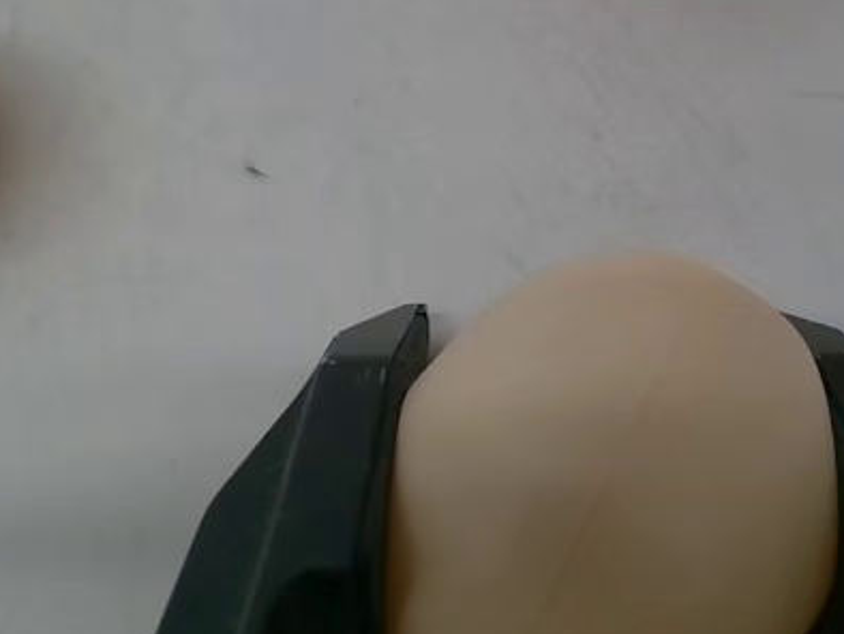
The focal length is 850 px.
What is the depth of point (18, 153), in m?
0.114
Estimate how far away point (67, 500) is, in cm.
9.5
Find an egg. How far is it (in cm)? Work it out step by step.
Location: (611, 553)
Endpoints: (390, 514), (836, 514)
Span in pixels = 836 - 390 = 446 px
Real span ~ 3.6 cm
Distance = focal length * real span / span in pixels = 850 * 3.6 / 446 = 6.9 cm
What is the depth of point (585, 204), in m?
0.106
